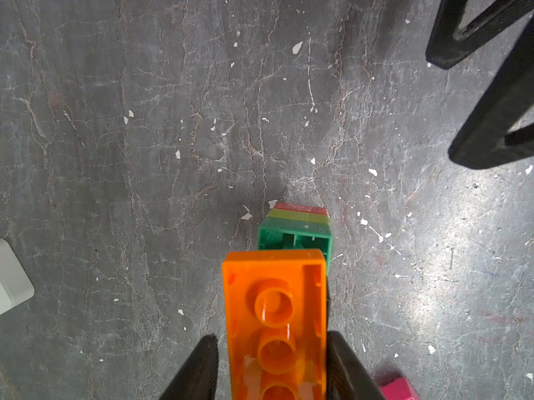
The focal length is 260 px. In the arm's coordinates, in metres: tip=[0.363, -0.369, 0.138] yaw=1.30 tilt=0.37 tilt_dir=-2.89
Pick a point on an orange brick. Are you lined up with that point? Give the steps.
Orange brick: pixel (277, 345)
Going straight down, the gripper lands at: (270, 352)
Offset right in the picture ≈ 0.004 m
Offset up in the picture ≈ 0.007 m
Picture right, in the arm's axes = (cos(yaw), sin(yaw)) = (cos(1.30), sin(1.30)) = (0.267, 0.964)
Picture up, in the arm's axes = (-sin(yaw), cos(yaw)) = (-0.964, 0.267)
Move = offset right · picture right + offset up · picture up = 0.004 · (0.267, 0.964) + 0.007 · (-0.964, 0.267) = (-0.006, 0.006) m
New position = tip + move = (0.363, -0.369) + (-0.006, 0.006) = (0.357, -0.363) m
Length of the move = √((-0.006)² + 0.006²) = 0.008 m
Lined up (within 0.02 m)? 0.008 < 0.02, so yes
